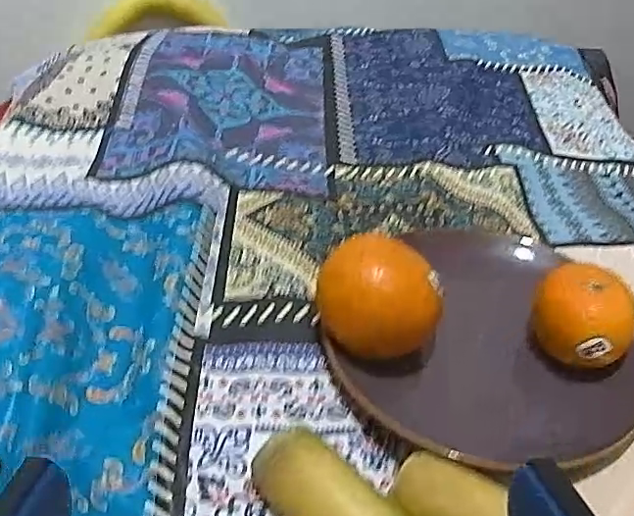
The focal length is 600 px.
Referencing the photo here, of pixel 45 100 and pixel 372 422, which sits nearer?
pixel 372 422

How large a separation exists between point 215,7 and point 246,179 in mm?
990

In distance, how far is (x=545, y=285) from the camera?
32.4 centimetres

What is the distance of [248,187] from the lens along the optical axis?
45.5 cm

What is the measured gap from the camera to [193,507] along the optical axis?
250 millimetres

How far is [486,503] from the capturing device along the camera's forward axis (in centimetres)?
22.4

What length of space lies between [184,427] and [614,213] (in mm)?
394

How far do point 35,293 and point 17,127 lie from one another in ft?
0.744

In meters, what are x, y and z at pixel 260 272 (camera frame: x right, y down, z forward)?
(-0.036, 0.009, 0.379)

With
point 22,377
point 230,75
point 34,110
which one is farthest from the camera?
point 230,75

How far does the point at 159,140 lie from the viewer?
466 mm

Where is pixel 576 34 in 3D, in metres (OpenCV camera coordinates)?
(0.743, -0.646, 1.535)

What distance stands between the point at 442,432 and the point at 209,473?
11.2 centimetres

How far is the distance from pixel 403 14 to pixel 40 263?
4.228 ft

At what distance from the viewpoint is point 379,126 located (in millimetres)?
554

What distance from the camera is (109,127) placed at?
49.1cm

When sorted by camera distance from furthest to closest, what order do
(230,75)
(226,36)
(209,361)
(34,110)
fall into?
(226,36), (230,75), (34,110), (209,361)

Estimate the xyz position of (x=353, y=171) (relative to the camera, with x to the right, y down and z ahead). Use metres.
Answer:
(0.030, -0.072, 0.500)

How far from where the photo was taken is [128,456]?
0.269m

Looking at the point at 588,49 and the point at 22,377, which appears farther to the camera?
the point at 588,49

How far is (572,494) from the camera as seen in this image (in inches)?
3.65

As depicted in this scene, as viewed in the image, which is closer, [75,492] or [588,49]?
[75,492]

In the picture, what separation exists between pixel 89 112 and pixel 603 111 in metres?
0.519
